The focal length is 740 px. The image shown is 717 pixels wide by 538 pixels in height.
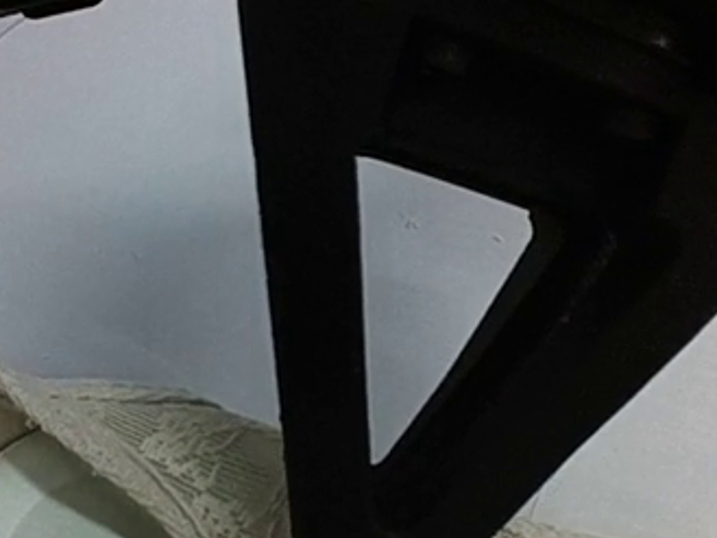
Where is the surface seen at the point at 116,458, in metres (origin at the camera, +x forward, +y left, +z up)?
(0.116, 0.040, -0.031)

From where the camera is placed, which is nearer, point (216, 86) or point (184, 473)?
point (184, 473)

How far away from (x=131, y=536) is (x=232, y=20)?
327mm

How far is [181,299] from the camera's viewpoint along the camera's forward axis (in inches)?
9.53

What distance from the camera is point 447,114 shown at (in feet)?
0.249

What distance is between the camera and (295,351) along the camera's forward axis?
8.0cm

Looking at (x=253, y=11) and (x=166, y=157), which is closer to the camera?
(x=253, y=11)

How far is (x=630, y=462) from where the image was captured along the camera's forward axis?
17.1 centimetres

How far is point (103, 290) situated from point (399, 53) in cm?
21.0

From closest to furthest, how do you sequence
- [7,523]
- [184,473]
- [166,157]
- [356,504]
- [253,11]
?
[253,11], [356,504], [184,473], [7,523], [166,157]

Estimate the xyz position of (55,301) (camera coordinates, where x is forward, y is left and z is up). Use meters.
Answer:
(0.254, 0.110, -0.011)

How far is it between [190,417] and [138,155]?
0.212m

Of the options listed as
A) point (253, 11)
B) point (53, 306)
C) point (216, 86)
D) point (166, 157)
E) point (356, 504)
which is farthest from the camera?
point (216, 86)

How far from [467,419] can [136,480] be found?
0.188 ft

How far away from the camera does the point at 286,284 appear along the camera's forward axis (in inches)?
3.03

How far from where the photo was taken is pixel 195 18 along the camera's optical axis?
0.414m

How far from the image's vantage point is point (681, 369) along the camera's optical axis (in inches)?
7.36

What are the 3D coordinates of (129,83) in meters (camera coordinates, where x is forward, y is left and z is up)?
(0.370, 0.118, 0.099)

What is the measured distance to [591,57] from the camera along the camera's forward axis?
0.068 metres

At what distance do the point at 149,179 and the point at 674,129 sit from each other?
0.256m

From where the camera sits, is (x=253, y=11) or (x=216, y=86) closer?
(x=253, y=11)

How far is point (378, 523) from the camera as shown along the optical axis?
0.295ft

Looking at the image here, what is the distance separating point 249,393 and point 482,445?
13.0 centimetres
